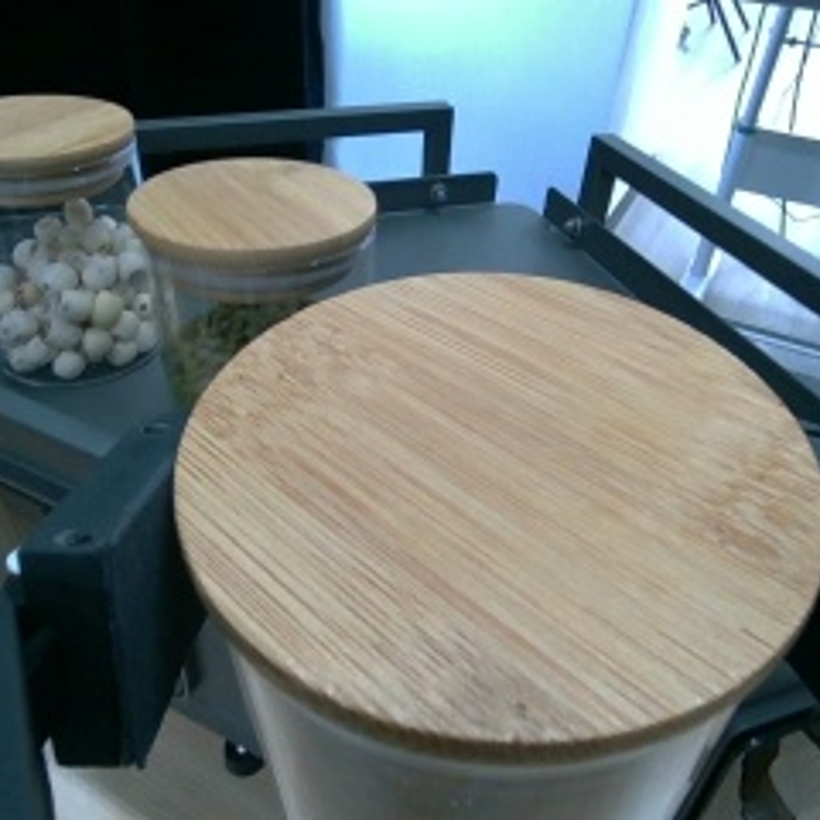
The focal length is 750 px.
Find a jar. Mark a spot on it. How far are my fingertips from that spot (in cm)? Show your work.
Where the fingertips would meet: at (463, 452), depth ≈ 11.2 cm
Jar: at (25, 158), depth ≈ 22.0 cm
Ahead = object depth − fingertip depth = 22.0 − 11.2 = 10.8 cm
Right of the fingertips ≈ -12.2 cm
Down from the fingertips ≈ -8.1 cm
Straight-line distance = √(ahead² + right² + down²) = √(10.8² + (-12.2)² + (-8.1)²) = 18.2 cm
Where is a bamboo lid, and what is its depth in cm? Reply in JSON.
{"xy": [503, 503], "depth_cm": 6.1}
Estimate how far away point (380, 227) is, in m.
0.394
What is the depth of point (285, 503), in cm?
6.2
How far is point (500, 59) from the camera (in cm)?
160.7
